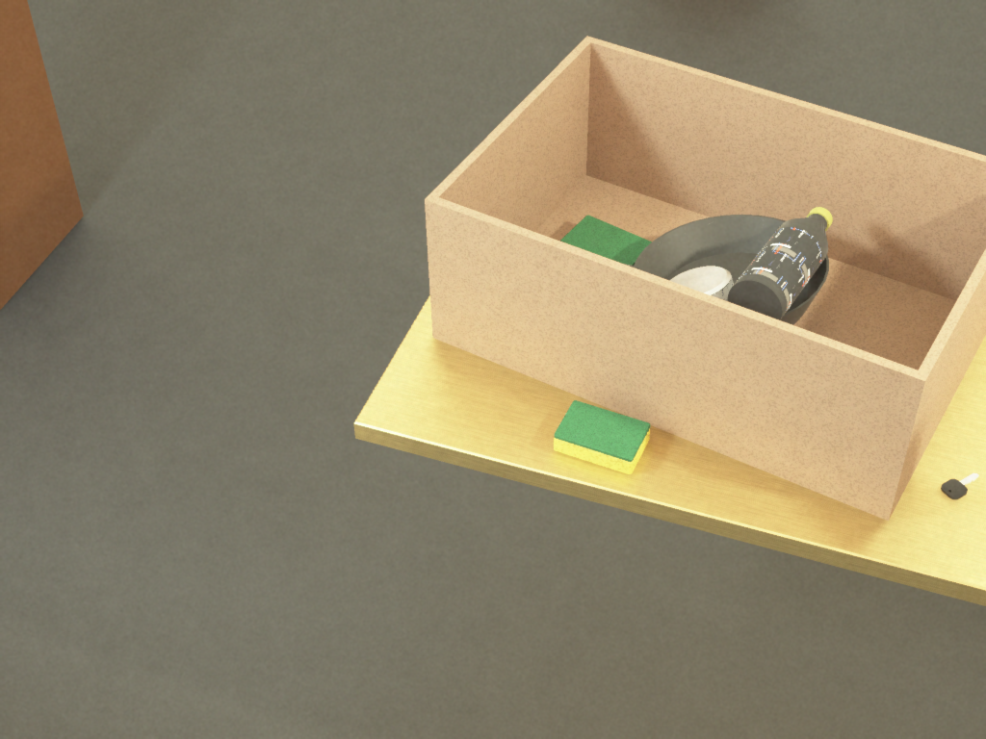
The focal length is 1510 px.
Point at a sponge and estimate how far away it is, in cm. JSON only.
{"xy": [602, 437], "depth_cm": 173.7}
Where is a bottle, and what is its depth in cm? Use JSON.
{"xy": [784, 266], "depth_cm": 173.2}
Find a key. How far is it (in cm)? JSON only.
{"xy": [957, 487], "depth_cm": 170.8}
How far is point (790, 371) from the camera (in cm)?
161.5
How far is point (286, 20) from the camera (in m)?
3.631
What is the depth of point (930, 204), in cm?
186.1
